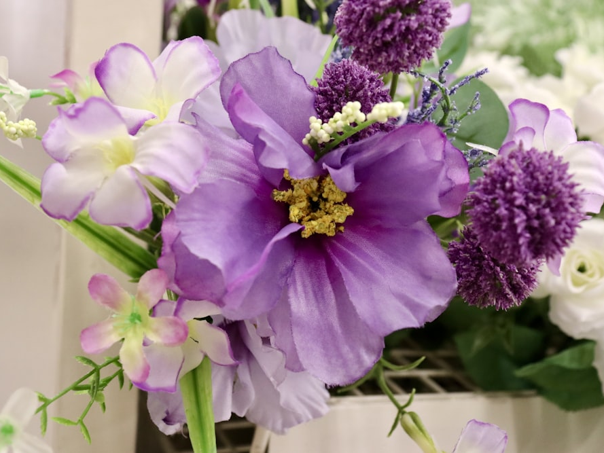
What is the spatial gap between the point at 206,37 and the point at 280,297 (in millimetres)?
353

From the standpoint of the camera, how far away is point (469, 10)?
0.45 meters

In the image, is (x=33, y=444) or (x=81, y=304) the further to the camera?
(x=81, y=304)

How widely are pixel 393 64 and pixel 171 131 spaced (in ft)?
0.38

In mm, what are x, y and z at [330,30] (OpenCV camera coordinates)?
(27, -183, 515)

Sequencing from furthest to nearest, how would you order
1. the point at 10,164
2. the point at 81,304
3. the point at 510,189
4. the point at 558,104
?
1. the point at 558,104
2. the point at 81,304
3. the point at 10,164
4. the point at 510,189

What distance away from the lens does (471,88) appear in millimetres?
411

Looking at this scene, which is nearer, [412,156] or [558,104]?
[412,156]

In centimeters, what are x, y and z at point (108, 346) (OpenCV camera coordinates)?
(-9, 6, 26)

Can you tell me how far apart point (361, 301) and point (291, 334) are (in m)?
0.04

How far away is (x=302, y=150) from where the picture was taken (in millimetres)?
259

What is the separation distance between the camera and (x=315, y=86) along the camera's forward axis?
304 millimetres

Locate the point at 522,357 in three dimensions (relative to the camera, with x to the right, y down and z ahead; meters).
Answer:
(0.22, 0.13, 0.55)

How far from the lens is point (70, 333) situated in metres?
0.38

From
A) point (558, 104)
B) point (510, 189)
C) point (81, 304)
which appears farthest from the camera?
point (558, 104)

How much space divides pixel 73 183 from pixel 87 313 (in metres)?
0.18

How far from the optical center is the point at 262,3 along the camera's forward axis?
0.44 metres

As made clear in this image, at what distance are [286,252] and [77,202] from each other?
97 millimetres

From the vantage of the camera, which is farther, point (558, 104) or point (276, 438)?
point (558, 104)

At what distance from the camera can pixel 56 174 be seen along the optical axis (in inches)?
8.9

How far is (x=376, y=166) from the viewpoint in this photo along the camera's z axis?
27cm

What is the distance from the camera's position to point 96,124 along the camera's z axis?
0.75ft

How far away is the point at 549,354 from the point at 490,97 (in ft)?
0.97
